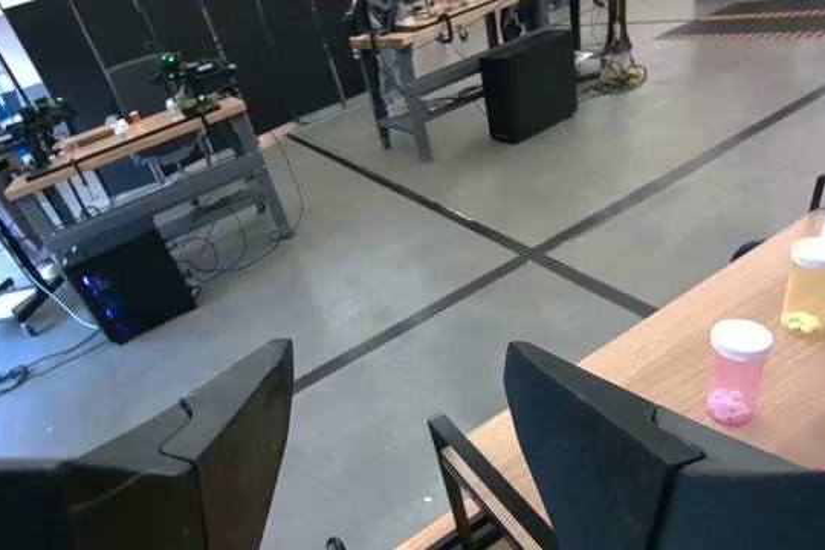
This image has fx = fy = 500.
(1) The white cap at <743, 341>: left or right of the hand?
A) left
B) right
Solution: B
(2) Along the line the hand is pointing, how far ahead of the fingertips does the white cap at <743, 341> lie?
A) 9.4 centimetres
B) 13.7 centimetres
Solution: B
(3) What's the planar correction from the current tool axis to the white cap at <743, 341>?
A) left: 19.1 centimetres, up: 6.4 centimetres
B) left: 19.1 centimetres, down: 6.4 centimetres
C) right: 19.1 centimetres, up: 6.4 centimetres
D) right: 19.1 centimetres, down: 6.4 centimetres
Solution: D
